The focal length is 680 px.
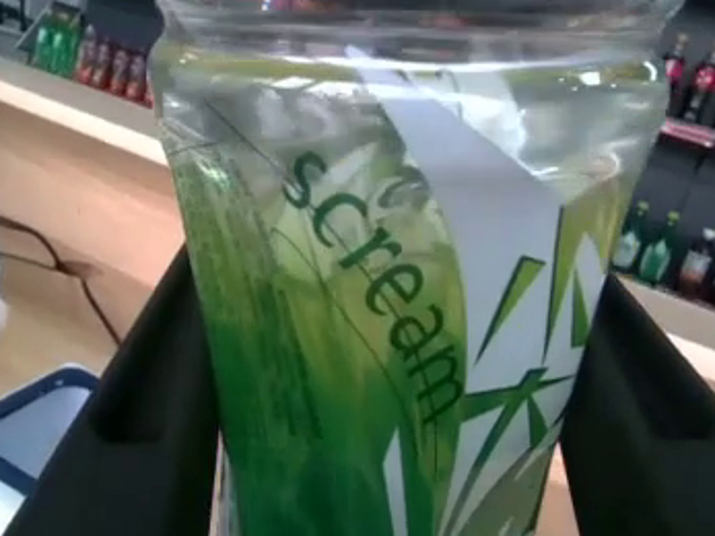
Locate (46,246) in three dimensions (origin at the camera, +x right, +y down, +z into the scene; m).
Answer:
(-0.357, -0.025, 0.756)

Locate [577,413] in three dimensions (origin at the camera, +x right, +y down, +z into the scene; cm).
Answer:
(3.3, 2.2, 10.1)

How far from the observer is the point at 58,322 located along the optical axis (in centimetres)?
63.5

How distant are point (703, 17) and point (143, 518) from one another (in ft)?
7.633

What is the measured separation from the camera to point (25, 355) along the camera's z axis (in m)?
0.572

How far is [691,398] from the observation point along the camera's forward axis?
0.293 feet

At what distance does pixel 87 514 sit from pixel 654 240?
2196 mm

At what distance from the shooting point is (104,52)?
2567 mm

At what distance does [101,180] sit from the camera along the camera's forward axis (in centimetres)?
74.3

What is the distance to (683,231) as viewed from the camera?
202.3cm

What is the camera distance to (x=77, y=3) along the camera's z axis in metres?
2.606

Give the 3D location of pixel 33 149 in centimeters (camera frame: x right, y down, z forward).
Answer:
(-38.2, -14.0, 77.5)

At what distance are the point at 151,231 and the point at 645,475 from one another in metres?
0.697

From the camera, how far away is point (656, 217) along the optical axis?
6.720ft

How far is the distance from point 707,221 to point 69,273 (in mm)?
1855

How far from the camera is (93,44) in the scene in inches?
101.24

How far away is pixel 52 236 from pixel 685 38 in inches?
76.03
